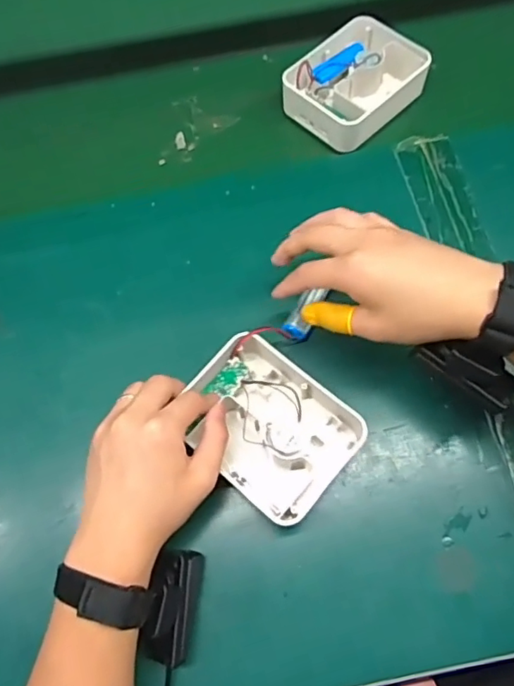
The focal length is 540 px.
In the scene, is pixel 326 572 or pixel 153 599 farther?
pixel 326 572

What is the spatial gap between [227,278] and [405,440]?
216mm

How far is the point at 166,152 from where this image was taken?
0.56 metres

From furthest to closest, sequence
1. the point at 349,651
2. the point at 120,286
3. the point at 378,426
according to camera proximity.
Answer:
1. the point at 120,286
2. the point at 378,426
3. the point at 349,651

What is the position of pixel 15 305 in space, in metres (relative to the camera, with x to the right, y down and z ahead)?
(-0.217, -0.034, 0.486)

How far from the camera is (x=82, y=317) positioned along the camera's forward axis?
0.48 meters

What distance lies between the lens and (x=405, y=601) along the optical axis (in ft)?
1.30

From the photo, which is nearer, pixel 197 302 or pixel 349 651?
pixel 349 651

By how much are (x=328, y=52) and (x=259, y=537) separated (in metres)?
0.48

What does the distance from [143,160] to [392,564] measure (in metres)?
0.44

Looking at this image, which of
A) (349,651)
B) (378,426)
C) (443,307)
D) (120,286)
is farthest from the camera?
(120,286)

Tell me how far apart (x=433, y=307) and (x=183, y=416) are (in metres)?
0.18

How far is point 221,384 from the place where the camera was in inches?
17.47

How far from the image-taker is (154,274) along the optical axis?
499 millimetres

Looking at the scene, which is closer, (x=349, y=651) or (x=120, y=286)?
(x=349, y=651)

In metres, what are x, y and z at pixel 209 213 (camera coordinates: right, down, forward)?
(-0.045, -0.123, 0.517)

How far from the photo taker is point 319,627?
39.2cm

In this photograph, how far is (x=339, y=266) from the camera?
36.6cm

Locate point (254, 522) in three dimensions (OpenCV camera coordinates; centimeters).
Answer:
(-0.2, 13.6, 41.3)

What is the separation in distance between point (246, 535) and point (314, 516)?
2.15 inches

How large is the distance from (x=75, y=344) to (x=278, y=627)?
0.28 metres

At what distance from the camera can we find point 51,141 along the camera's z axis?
0.59 m

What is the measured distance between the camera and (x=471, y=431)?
1.432ft
